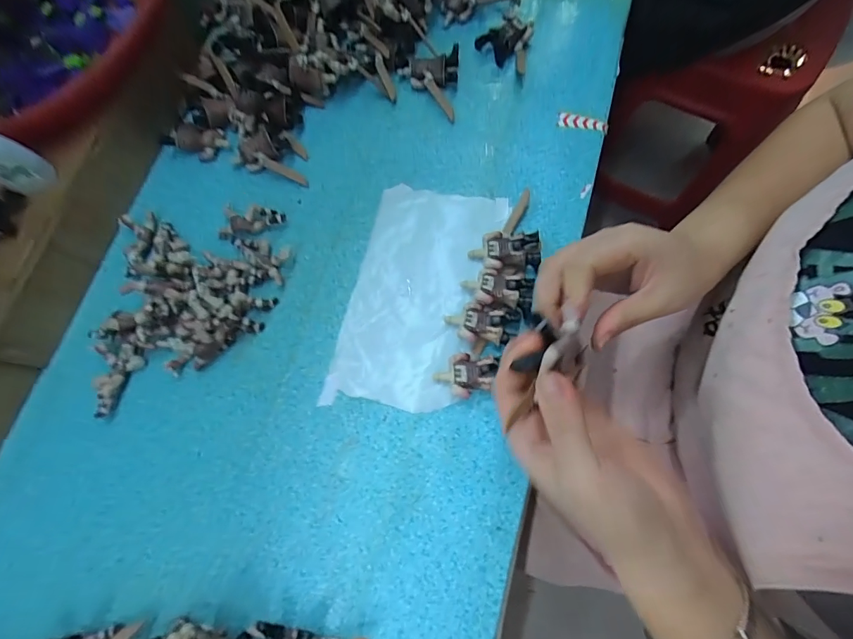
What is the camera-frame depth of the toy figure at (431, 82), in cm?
41.1
